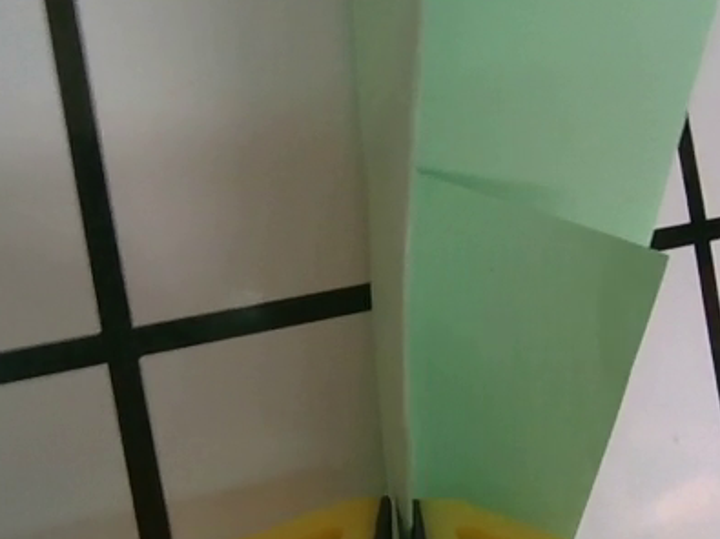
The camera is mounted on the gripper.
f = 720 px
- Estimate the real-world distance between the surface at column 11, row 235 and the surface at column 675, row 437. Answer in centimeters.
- 11 centimeters or so.
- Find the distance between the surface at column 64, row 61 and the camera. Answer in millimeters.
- Around 94 millimeters.
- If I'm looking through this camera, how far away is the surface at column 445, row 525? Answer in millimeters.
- Approximately 81 millimeters.
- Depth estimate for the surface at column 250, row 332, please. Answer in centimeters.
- Close to 10 centimeters.
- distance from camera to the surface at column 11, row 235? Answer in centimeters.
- The surface at column 11, row 235 sits about 9 centimeters away.
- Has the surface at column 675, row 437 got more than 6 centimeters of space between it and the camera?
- yes
